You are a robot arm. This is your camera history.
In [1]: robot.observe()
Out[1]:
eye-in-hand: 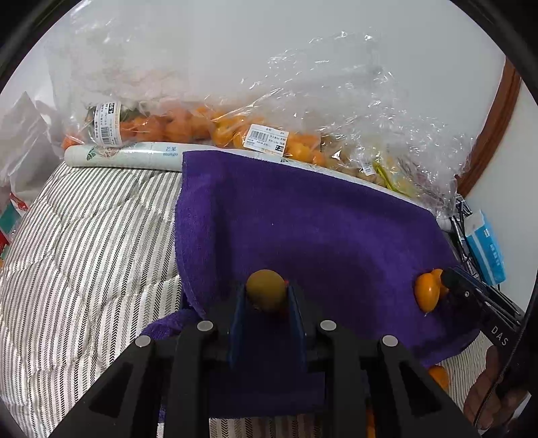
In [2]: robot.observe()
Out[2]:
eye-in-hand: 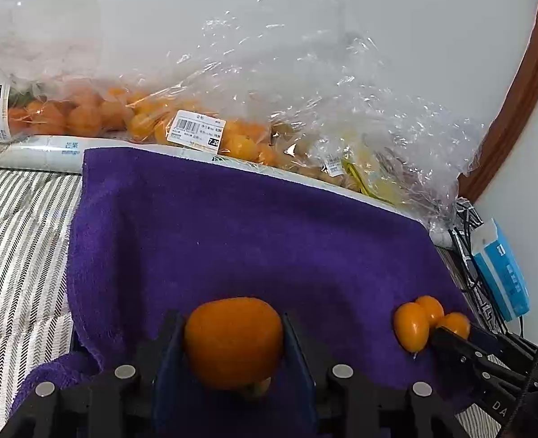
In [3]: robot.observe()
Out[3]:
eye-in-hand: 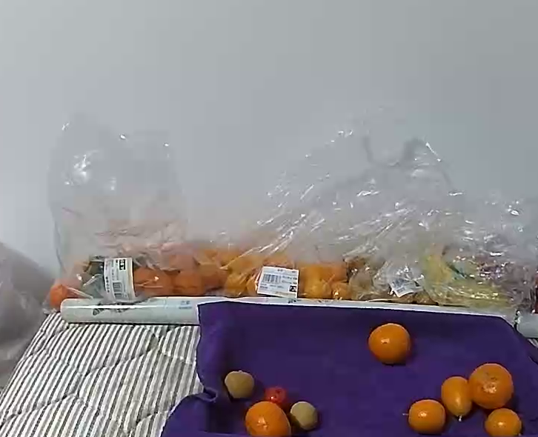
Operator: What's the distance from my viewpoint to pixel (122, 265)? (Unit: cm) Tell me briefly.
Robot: It's about 51.7 cm away.
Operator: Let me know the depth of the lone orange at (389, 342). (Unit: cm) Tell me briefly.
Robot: About 44.1 cm from the camera.
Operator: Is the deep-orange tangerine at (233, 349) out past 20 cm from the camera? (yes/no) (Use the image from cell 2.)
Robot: no
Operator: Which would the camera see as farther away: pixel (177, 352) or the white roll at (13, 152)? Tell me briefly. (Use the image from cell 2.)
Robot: The white roll at (13, 152) is farther.
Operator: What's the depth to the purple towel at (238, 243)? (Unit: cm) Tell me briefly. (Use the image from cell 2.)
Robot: 20.7 cm or so.
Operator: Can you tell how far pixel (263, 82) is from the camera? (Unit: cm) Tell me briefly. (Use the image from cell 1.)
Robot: That's 22.8 cm.
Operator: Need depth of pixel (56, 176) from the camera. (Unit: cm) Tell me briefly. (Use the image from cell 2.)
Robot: 19.0 cm, roughly.
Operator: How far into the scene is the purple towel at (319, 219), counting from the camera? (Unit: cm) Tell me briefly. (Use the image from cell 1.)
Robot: Roughly 21.3 cm.
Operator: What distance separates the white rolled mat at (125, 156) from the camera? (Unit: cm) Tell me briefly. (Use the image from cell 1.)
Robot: It's roughly 18.8 cm from the lens.
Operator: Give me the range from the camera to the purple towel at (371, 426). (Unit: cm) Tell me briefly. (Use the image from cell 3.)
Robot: Somewhere near 36.6 cm.
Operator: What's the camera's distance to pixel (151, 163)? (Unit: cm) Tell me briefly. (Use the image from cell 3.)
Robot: It's about 48.5 cm away.
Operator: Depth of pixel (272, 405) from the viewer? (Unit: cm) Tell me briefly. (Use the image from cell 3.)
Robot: It's about 35.1 cm away.
